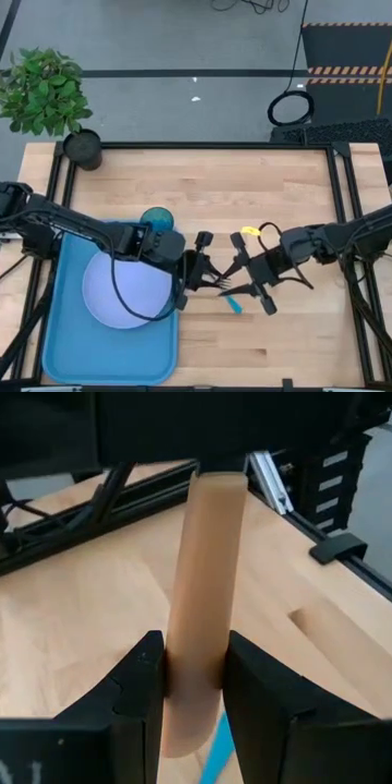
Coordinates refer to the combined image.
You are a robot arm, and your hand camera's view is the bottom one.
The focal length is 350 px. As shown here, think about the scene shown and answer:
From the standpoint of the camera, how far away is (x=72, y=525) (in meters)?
0.472

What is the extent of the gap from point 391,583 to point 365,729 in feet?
1.232

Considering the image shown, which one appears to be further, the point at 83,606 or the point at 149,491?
the point at 149,491

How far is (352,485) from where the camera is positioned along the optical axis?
2.108 ft

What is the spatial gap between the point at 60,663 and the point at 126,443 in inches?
13.20

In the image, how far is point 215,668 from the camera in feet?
0.311

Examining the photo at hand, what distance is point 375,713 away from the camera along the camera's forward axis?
0.286 m

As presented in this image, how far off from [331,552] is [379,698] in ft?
0.548

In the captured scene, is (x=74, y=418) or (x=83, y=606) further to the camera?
(x=83, y=606)

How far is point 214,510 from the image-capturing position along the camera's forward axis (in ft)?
0.268

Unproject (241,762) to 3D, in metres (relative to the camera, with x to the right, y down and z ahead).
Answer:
(0.011, 0.041, 0.085)

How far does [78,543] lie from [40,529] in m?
0.064

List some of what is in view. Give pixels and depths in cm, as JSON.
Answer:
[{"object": "orange handle", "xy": [204, 600], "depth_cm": 8.7}]

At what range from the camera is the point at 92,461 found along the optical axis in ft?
0.193

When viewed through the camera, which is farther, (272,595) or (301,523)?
(301,523)

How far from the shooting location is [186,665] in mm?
93

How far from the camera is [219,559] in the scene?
0.279ft

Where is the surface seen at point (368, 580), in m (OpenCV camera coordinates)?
(0.175, -0.008, 0.380)
